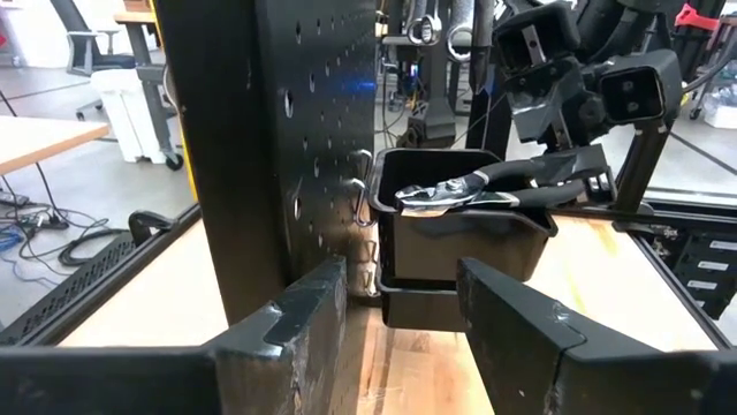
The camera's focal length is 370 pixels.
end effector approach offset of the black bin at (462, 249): 11.6 centimeters
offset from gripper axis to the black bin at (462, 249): 4.6 centimeters to the right, then 4.7 centimeters down
